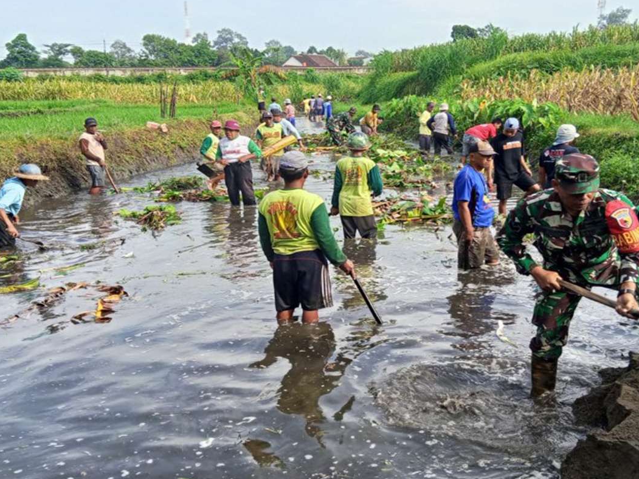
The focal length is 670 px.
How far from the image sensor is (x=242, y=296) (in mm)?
8097

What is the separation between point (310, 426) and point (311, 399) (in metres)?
0.46

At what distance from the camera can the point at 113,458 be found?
14.8ft

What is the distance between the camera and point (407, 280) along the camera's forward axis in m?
8.49

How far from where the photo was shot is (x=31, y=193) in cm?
1536

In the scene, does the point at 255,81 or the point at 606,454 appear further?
the point at 255,81

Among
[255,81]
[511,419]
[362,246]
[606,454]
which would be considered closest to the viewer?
[606,454]

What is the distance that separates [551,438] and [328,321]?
303 centimetres

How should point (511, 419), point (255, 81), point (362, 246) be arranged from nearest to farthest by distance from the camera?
1. point (511, 419)
2. point (362, 246)
3. point (255, 81)

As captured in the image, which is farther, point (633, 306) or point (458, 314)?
point (458, 314)

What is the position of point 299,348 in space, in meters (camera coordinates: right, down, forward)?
(-0.19, 1.03, 6.32)

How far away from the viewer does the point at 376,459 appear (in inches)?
170

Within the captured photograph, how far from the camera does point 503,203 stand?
11517 millimetres

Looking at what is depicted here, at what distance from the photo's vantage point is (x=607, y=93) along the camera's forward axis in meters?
19.0

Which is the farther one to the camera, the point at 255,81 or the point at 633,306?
the point at 255,81

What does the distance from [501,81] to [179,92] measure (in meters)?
20.5

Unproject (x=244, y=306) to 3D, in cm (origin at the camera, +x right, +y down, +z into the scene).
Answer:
(-86, 77, 771)

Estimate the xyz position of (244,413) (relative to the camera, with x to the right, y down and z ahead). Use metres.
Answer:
(-0.57, 1.32, 5.08)

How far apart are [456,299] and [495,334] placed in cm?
120

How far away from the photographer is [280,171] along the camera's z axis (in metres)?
5.67

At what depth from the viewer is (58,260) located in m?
10.1

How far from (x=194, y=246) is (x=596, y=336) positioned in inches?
260

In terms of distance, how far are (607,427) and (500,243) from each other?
142 centimetres
